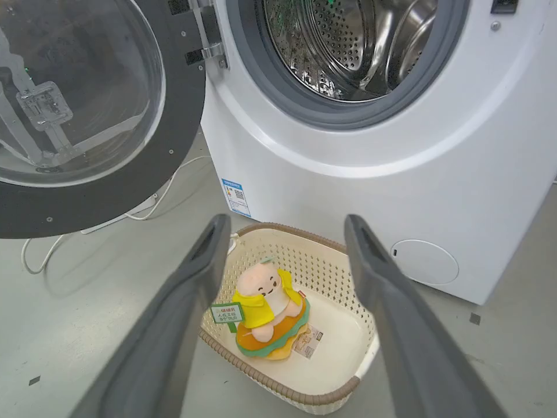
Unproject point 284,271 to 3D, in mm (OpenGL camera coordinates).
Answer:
(10, -112, -509)

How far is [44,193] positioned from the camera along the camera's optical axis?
0.414 meters

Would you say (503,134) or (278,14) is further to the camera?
(278,14)

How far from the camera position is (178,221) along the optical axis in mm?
861

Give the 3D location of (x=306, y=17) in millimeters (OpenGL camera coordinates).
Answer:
(60, 420, -612)

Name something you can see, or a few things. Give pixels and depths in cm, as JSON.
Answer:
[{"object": "plush toy", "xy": [264, 313], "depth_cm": 45.0}, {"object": "washing machine", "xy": [373, 173], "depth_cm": 45.8}, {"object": "blue label", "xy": [236, 197], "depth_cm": 73.8}, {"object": "cream basket", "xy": [316, 261], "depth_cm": 54.0}, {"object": "steel drum", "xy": [351, 41], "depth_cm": 71.1}, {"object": "grey floor", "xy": [25, 348], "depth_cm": 59.9}]

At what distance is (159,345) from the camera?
64mm

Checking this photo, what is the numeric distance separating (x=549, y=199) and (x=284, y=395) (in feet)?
2.650

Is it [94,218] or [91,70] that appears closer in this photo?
[91,70]

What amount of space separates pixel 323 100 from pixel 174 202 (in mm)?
642

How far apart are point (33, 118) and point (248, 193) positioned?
0.420 meters

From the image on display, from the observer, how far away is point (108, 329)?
61.0 centimetres

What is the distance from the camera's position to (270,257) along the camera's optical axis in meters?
0.596

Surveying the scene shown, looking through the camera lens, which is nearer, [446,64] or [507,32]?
[507,32]

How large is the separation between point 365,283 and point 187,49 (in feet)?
1.648

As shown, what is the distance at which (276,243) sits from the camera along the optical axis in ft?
1.865

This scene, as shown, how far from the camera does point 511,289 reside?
1.779ft

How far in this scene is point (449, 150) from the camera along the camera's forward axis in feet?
1.190
